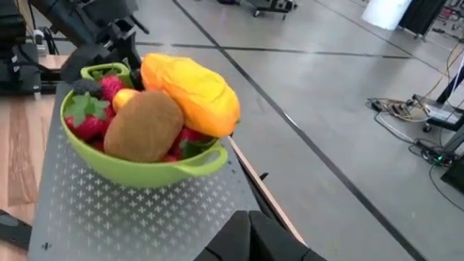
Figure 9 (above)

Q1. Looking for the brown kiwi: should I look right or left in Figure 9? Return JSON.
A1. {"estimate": "left"}

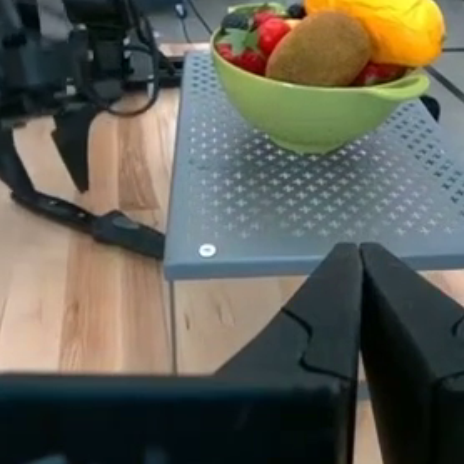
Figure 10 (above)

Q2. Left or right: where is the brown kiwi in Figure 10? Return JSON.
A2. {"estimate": "right"}

